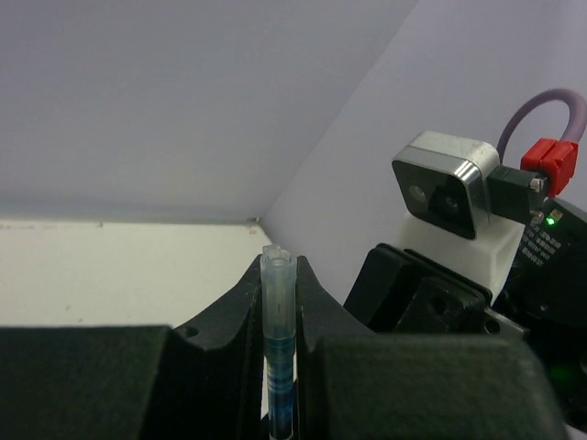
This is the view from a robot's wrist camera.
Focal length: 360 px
Question: How far does point x=540, y=346 lie from the point of view of this shot?
[a] 219 mm
[b] 424 mm
[c] 113 mm
Answer: [a] 219 mm

Question: Q: distance between point x=311, y=202 and point x=285, y=46?
[a] 421 mm
[b] 194 mm
[c] 1971 mm
[d] 911 mm
Answer: [a] 421 mm

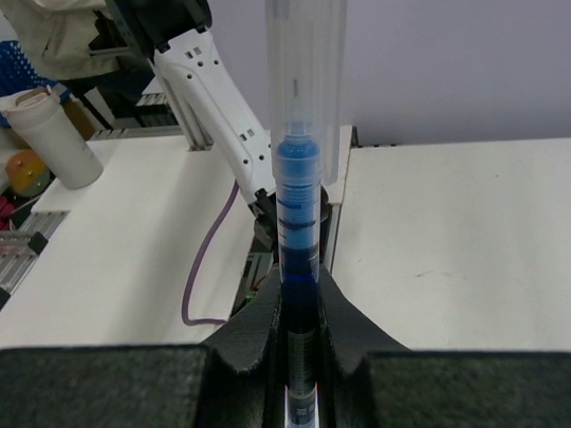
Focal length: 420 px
Question: How far does point x=366, y=129 lie from the point of view of this shot?
[a] 756 mm
[b] 366 mm
[c] 178 mm
Answer: [a] 756 mm

Question: Q: distance between point x=71, y=85 and point x=293, y=155?
[a] 3414 mm
[b] 2007 mm
[c] 1180 mm
[d] 5808 mm
Answer: [b] 2007 mm

